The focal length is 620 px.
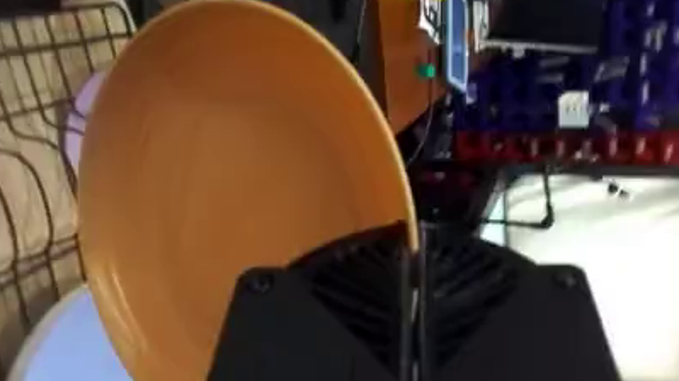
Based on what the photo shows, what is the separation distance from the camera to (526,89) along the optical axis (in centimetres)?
450.5

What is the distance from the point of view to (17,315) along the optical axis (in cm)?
47.7

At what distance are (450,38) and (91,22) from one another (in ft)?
5.081

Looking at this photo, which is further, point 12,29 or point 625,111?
point 625,111

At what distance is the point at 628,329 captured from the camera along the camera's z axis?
2.518 metres

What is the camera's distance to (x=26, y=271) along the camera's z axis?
48.2 centimetres

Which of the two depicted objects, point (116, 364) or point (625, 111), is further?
point (625, 111)

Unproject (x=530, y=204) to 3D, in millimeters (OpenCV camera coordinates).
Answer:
(816, 62, 2599)

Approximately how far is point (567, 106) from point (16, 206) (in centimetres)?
194.4

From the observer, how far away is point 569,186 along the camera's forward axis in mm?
2354

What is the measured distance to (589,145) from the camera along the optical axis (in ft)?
14.205

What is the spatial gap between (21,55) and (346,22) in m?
3.132

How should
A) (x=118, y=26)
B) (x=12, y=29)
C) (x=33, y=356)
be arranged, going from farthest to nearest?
(x=118, y=26) > (x=12, y=29) > (x=33, y=356)

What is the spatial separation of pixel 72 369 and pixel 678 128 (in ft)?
14.427

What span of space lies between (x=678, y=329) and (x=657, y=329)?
83 millimetres

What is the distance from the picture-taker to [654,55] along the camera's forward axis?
3815 millimetres

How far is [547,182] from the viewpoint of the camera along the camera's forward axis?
7.302 ft

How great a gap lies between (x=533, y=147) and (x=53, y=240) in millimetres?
4542

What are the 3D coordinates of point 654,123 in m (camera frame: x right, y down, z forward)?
(2.131, -0.457, 4.023)

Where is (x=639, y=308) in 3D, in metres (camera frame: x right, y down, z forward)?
(1.245, 0.494, 2.478)

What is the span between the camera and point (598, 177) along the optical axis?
2316 mm

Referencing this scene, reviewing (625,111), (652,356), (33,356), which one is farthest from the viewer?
(625,111)
